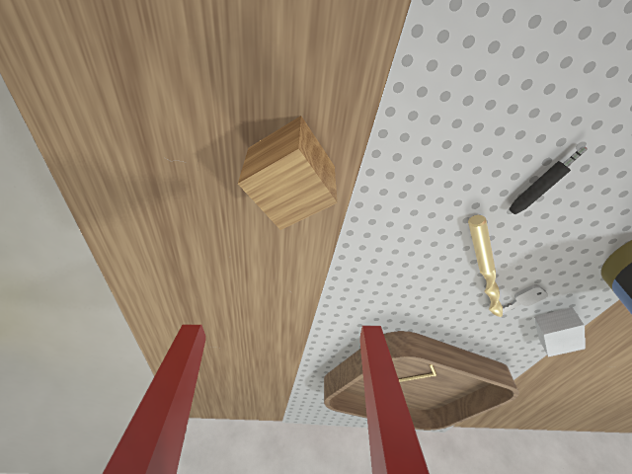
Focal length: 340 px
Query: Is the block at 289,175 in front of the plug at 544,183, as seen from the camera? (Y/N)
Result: Y
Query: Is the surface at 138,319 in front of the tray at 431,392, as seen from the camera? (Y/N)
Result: Y
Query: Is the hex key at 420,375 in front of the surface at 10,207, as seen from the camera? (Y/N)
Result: Y
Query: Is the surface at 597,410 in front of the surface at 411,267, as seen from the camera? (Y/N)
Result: N
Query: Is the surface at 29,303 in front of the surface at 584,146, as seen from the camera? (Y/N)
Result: N
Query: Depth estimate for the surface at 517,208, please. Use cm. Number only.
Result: 22.5
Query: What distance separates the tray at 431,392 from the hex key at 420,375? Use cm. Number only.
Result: 5.9
